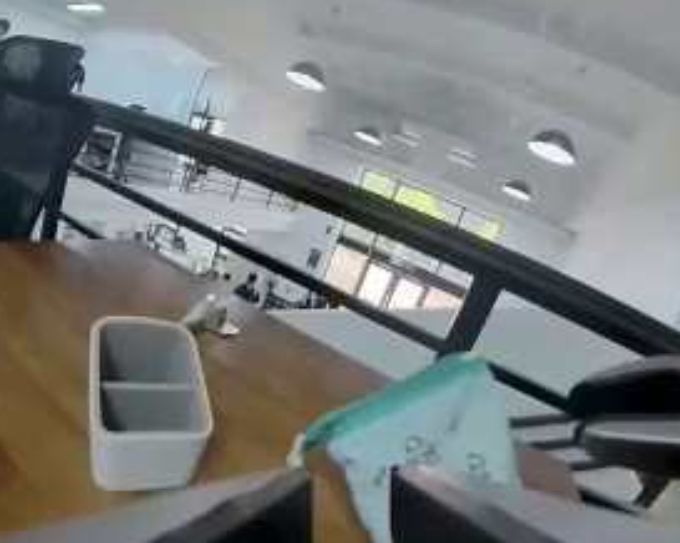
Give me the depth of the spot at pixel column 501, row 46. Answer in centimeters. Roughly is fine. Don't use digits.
three hundred eighty-nine centimetres

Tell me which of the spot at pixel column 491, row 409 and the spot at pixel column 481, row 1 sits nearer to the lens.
the spot at pixel column 491, row 409

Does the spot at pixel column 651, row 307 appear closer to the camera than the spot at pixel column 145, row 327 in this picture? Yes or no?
no

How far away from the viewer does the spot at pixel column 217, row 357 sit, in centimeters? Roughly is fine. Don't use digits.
fifty centimetres

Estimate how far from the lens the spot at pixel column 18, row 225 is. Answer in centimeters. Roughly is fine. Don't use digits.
eighty-four centimetres

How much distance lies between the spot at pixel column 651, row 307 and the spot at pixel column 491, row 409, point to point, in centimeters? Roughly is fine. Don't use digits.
three hundred ninety-four centimetres

